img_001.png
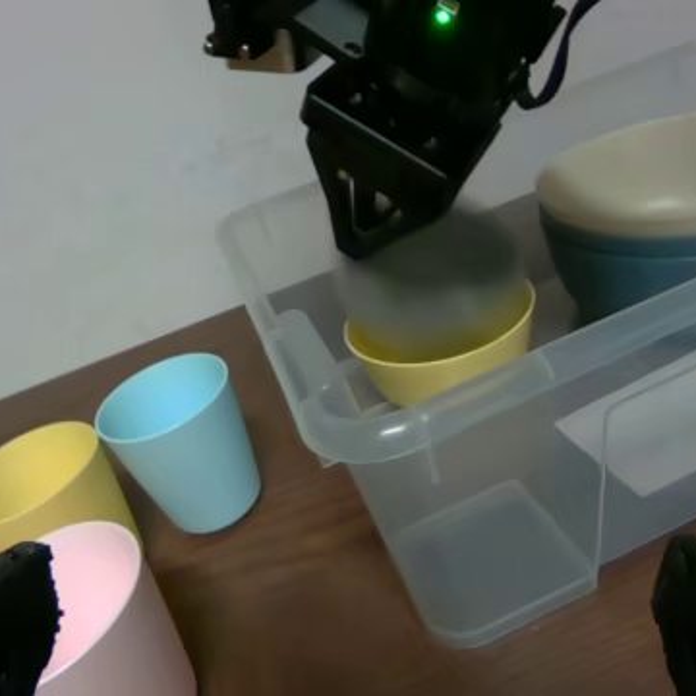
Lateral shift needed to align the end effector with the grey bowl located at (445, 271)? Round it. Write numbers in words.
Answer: Right: two inches
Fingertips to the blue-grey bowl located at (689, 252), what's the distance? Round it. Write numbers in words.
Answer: Twelve inches
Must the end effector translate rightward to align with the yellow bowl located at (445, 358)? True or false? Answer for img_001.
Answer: True
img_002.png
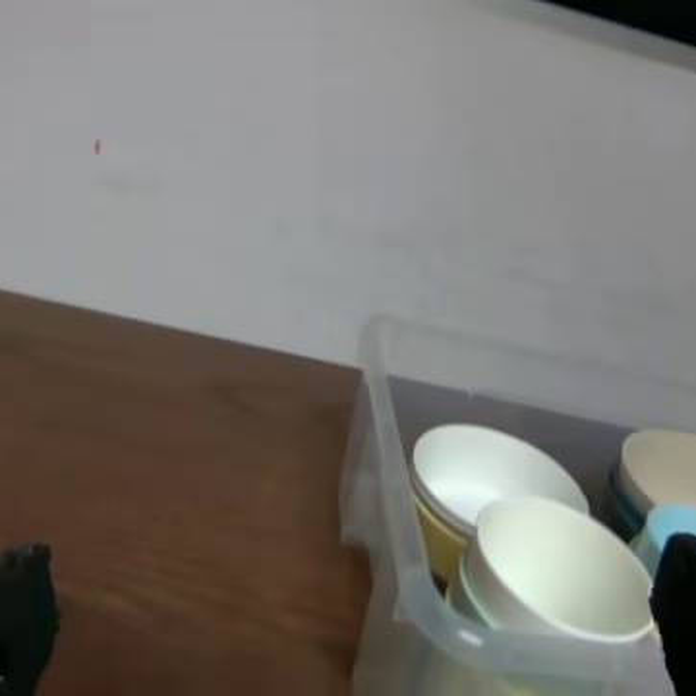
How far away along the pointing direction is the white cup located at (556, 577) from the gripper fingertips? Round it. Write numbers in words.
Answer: Five inches
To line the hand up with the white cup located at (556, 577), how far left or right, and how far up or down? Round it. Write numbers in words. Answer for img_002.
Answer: Right: four inches, then down: six inches
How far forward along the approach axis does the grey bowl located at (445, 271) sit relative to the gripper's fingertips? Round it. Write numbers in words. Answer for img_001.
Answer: Ten inches
